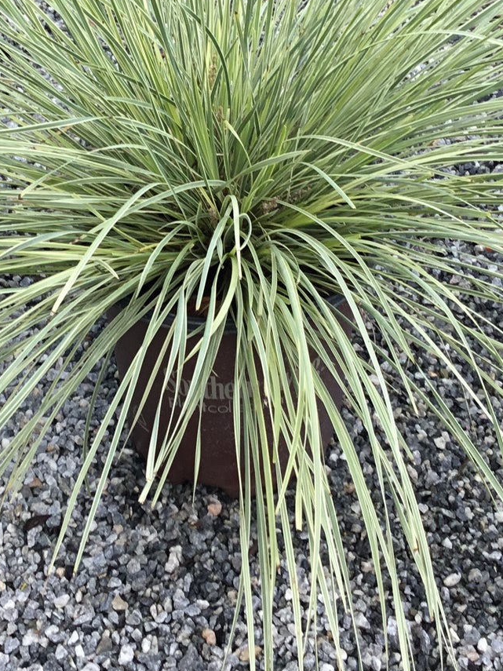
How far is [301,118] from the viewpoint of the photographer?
3.94 ft

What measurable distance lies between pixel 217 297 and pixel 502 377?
0.52m

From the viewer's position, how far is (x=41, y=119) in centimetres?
124

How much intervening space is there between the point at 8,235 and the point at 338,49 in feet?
1.98

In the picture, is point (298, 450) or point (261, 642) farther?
point (261, 642)

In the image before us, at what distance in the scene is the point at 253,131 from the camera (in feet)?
3.86

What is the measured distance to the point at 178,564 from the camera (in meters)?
1.37

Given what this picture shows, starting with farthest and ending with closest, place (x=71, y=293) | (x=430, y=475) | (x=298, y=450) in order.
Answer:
1. (x=430, y=475)
2. (x=71, y=293)
3. (x=298, y=450)

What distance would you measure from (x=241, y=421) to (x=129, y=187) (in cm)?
30

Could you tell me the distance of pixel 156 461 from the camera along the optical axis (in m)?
1.08

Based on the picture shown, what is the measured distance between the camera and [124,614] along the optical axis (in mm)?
1340

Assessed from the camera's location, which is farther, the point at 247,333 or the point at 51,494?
the point at 51,494

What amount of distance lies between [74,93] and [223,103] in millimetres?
186

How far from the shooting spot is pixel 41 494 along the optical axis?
1.45 m

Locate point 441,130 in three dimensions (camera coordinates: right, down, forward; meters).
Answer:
(0.22, -0.24, 1.22)

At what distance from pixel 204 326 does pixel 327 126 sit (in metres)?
0.27

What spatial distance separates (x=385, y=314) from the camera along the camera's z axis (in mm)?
1170

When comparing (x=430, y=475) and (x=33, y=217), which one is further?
(x=430, y=475)

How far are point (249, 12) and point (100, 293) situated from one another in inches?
14.3

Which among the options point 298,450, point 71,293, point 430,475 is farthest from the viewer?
point 430,475

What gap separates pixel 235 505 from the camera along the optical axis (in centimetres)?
143

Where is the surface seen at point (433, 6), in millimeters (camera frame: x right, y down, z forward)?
(218, -391, 1217)

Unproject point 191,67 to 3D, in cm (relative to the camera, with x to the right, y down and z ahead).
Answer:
(-7, -31, 118)
